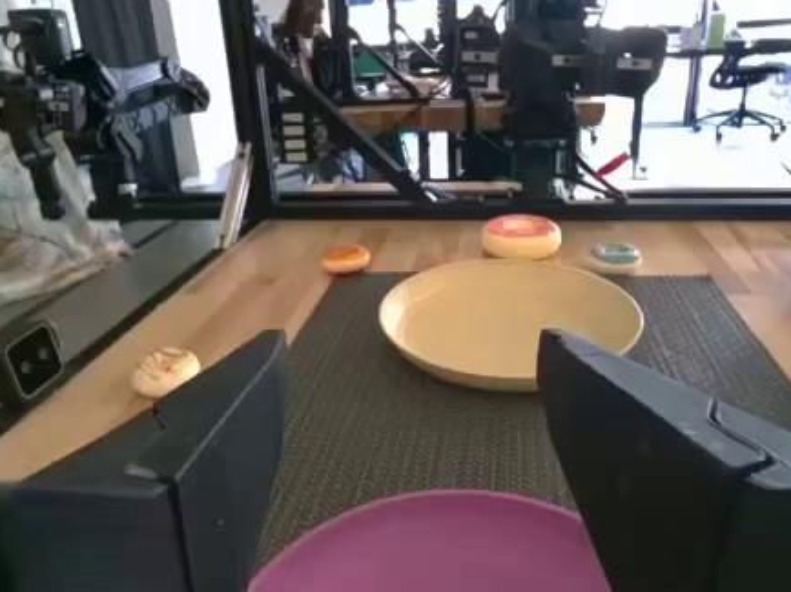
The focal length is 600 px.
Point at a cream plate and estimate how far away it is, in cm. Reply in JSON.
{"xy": [467, 316], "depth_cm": 49.2}
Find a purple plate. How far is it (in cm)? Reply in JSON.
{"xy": [451, 540], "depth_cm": 28.4}
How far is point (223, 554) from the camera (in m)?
0.071
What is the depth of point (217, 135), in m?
3.349
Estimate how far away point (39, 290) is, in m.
2.692
